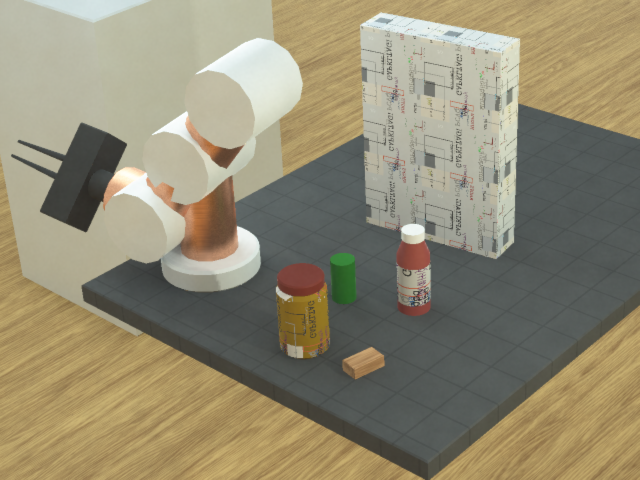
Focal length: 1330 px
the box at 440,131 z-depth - 1.85 meters
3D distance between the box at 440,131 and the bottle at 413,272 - 0.22 meters
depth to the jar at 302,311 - 1.66 meters
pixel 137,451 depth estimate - 2.74 meters
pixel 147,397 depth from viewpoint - 2.90 meters
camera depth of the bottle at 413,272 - 1.74 meters
